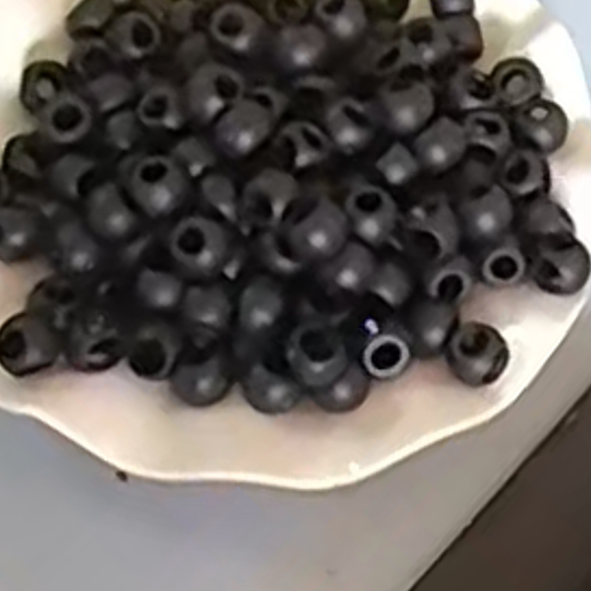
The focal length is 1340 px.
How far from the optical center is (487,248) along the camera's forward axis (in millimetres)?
348

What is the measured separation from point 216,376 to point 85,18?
0.385 ft

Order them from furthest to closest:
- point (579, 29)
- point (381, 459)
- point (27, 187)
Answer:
point (579, 29)
point (27, 187)
point (381, 459)

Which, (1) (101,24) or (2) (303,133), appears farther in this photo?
(1) (101,24)

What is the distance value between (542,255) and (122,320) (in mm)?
110

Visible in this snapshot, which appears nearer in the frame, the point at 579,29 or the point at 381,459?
the point at 381,459

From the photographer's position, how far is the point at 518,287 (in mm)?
350

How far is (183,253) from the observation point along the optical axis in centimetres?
33.9

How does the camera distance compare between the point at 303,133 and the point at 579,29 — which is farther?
the point at 579,29

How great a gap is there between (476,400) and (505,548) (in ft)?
0.12

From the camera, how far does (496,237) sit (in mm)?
348

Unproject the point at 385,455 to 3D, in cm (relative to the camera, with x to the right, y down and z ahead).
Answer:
(2.2, 3.9, 33.1)

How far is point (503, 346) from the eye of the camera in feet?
1.11

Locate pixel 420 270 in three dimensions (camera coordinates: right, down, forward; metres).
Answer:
(0.033, -0.007, 0.350)

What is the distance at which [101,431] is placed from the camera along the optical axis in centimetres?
34.0

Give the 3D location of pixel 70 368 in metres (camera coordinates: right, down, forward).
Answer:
(-0.057, 0.018, 0.342)

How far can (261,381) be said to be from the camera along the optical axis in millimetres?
338

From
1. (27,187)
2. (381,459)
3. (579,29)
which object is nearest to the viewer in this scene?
(381,459)

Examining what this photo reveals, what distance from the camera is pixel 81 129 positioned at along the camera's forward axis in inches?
14.23

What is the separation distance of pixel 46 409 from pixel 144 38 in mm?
111

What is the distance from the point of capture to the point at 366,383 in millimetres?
340

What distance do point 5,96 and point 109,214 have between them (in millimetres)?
64

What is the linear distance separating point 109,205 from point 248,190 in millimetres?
37
